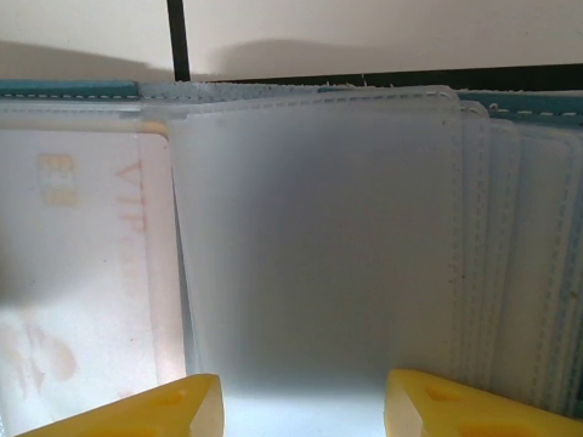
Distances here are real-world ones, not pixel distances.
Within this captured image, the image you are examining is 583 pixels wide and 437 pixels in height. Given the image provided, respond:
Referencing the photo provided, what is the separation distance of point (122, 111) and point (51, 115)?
1.8cm

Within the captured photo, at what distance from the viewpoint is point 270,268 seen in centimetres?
9.2

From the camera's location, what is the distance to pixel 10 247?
0.117 meters

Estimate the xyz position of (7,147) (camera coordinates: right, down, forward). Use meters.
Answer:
(-0.064, -0.016, 0.108)

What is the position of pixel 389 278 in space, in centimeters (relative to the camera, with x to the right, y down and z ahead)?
(1.7, 1.1, 8.5)

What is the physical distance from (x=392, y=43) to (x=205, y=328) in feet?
0.220

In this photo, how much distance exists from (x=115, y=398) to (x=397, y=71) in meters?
0.103

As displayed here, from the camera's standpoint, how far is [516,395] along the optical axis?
0.082m

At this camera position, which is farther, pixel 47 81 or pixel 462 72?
pixel 47 81

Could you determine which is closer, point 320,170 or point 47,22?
point 320,170

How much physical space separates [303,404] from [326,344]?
0.016 meters

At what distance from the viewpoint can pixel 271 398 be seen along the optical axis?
10.1 cm

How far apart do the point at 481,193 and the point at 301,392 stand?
0.054 meters

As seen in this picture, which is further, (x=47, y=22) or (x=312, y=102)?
(x=47, y=22)

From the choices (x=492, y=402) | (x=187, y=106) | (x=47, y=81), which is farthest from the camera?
(x=47, y=81)

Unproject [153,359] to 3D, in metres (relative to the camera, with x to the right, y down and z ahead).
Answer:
(-0.033, 0.033, 0.113)

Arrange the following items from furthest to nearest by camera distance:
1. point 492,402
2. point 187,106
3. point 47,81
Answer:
1. point 47,81
2. point 187,106
3. point 492,402

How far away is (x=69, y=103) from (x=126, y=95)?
1.2 cm

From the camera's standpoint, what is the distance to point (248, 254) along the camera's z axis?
0.093 metres

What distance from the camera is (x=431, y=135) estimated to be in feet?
0.248

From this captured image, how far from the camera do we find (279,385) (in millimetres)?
99

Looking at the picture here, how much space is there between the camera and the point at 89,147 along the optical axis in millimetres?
102

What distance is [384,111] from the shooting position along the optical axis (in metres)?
0.078
